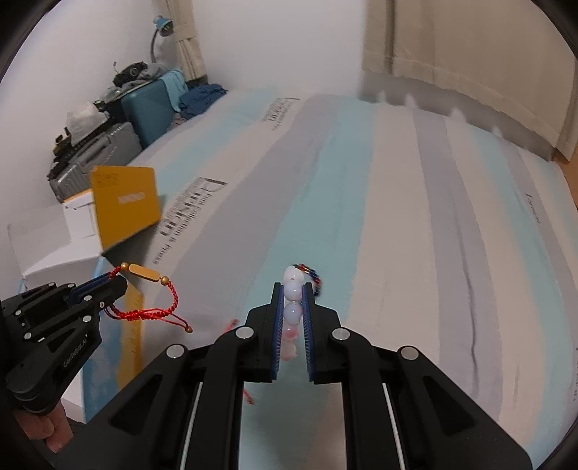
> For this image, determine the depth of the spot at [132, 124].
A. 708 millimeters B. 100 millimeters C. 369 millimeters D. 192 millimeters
A
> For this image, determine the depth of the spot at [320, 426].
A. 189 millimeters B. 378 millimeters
A
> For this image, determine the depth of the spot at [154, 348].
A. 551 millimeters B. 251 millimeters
B
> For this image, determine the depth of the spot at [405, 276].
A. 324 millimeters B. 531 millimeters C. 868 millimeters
A
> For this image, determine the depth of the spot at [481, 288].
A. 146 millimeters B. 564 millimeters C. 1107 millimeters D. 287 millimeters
D
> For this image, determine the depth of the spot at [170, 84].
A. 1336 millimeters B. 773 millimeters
B
